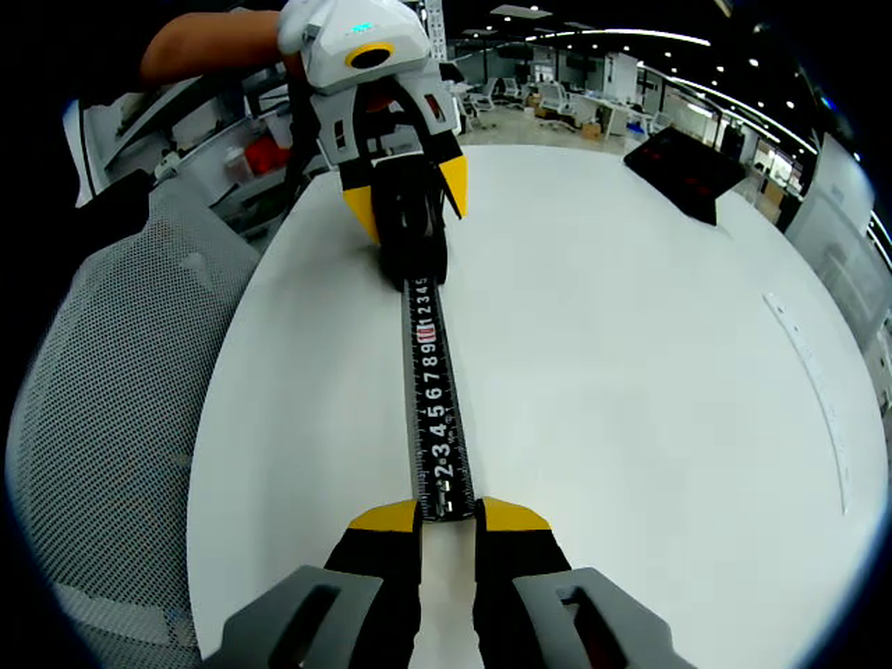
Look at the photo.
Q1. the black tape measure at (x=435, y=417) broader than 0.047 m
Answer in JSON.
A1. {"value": false}

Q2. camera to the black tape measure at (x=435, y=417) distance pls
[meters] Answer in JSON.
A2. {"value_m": 0.140}

